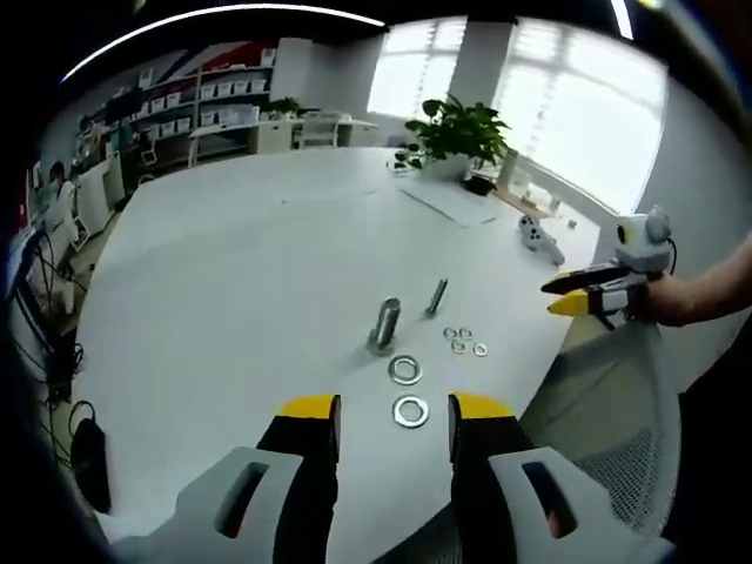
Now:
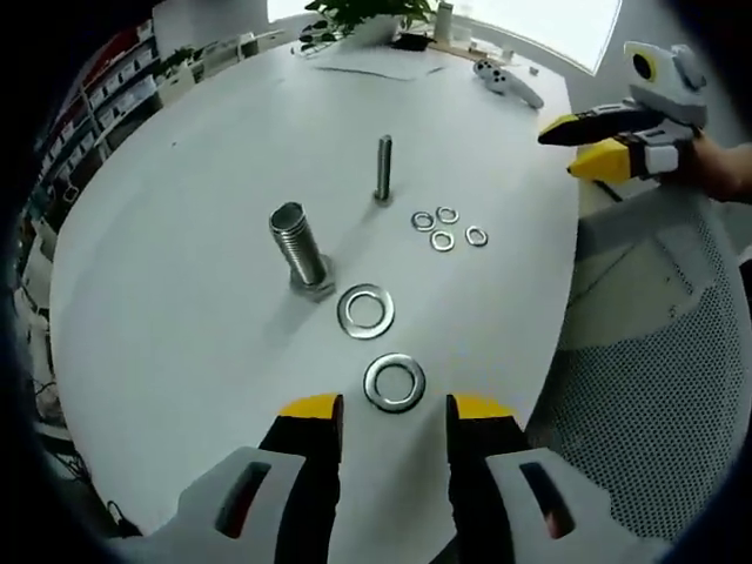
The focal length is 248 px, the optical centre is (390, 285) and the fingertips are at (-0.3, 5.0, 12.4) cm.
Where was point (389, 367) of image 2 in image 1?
[409, 402]
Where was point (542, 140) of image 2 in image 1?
[544, 289]
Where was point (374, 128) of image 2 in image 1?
[433, 260]
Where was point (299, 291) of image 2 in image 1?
[369, 347]
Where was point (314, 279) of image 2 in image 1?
[384, 342]
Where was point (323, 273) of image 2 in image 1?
[390, 341]
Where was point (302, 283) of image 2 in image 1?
[375, 342]
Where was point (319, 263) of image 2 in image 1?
[391, 334]
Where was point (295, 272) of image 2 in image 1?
[376, 333]
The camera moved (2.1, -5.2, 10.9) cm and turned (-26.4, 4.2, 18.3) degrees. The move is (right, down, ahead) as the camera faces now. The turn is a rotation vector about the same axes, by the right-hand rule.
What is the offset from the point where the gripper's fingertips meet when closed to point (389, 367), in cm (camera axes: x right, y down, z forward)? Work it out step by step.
Same point in image 1: (409, 402)
Lens distortion: too large to triangulate
Depth ≈ 14.3 cm
Right of the camera ≈ 0.0 cm
Down from the camera ≈ 4.9 cm
Offset = (right, down, depth) - fingertips = (0.0, 4.9, 14.3) - (-0.3, 5.0, 12.4) = (0.3, -0.1, 1.9) cm
Would the fingertips close on that exact spot? no
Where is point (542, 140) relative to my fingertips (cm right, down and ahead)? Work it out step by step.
Same point in image 1: (544, 289)
Lens distortion: too large to triangulate
Depth ≈ 16.4 cm
Right of the camera ≈ 13.7 cm
Down from the camera ≈ -13.0 cm
Offset = (right, down, depth) - fingertips = (13.7, -13.0, 16.4) - (-0.3, 5.0, 12.4) = (14.0, -18.0, 4.0) cm
Would the fingertips close on that exact spot? no
